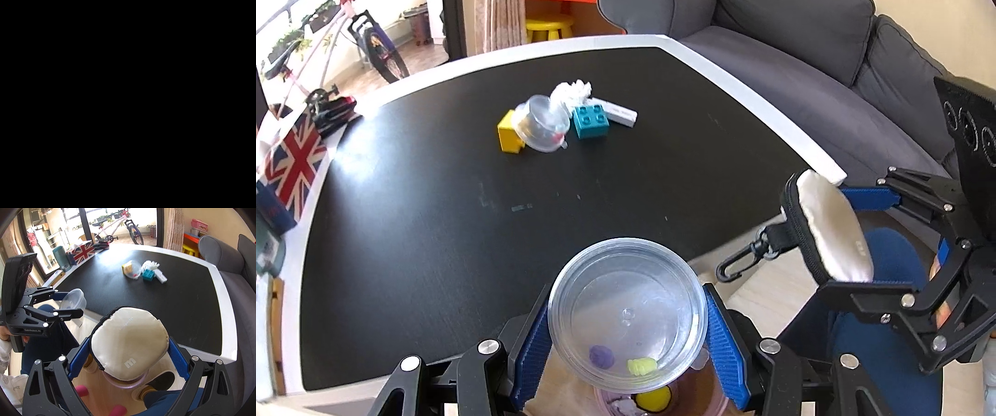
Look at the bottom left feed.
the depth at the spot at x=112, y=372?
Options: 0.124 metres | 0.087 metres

0.087 metres

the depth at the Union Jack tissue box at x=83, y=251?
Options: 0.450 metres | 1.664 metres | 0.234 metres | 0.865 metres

0.450 metres

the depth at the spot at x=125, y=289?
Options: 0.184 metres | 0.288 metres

0.288 metres

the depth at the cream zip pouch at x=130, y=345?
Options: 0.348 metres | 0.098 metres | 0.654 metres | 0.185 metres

0.098 metres

